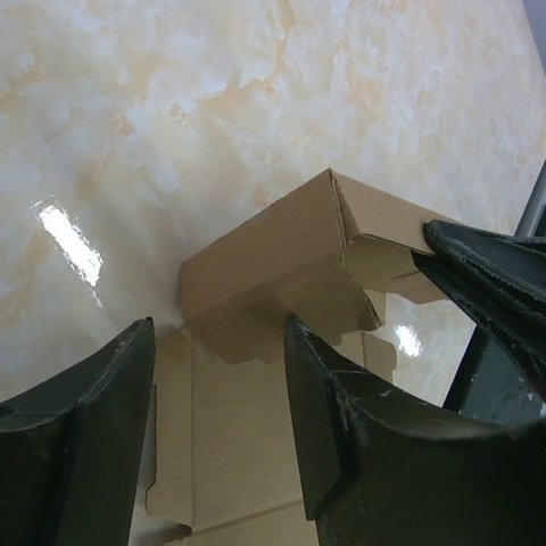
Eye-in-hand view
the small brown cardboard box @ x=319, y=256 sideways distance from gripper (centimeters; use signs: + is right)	2.9
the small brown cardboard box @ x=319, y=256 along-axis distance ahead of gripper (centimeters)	0.5
